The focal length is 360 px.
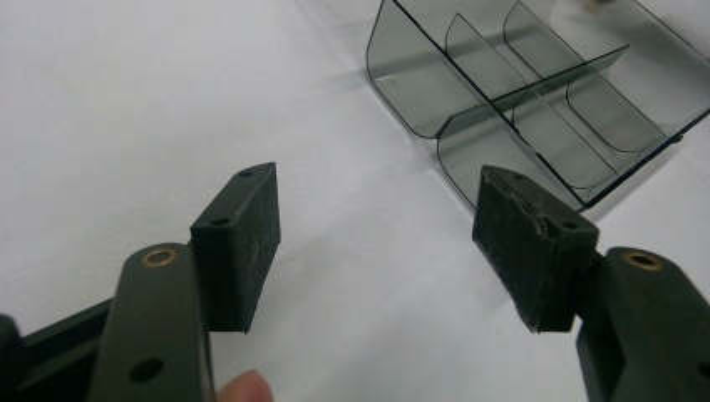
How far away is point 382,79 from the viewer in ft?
0.61

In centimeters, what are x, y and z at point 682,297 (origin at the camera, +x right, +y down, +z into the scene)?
(5.6, 1.7, 6.2)

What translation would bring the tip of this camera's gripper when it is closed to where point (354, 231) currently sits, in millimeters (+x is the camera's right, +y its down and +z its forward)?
(-5, 17, 41)

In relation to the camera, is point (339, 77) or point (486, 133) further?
point (339, 77)

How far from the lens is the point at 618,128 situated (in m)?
0.23

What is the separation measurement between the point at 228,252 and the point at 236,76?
0.416 feet

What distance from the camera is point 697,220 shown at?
8.43 inches

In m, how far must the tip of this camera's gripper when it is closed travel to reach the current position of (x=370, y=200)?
0.05

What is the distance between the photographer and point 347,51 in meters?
0.20

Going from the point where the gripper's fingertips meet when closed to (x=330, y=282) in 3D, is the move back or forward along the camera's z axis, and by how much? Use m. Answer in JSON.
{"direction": "forward", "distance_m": 0.028}

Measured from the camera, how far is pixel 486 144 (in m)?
0.15

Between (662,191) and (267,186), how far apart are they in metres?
0.24

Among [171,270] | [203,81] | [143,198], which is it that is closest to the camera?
[171,270]

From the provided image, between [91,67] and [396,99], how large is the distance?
0.14 meters

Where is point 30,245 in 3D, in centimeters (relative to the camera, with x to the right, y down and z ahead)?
(-10.5, 1.4, 11.7)

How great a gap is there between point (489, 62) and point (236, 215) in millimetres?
210

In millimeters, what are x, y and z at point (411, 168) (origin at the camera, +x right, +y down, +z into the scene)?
(27, -16, 173)

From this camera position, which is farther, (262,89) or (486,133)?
(262,89)

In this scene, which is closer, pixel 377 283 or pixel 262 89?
pixel 377 283

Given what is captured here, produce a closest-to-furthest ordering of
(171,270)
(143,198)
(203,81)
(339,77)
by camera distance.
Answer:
(171,270) → (143,198) → (203,81) → (339,77)

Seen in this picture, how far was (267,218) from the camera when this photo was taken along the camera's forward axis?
9.5 centimetres

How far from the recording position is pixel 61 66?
15.2 cm

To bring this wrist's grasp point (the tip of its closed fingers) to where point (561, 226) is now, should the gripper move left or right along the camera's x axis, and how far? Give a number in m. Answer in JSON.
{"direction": "right", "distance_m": 0.037}

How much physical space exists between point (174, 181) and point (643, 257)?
0.477 feet

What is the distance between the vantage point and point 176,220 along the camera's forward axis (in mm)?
133

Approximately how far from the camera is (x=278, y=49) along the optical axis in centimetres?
19.0

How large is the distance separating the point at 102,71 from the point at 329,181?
0.11m
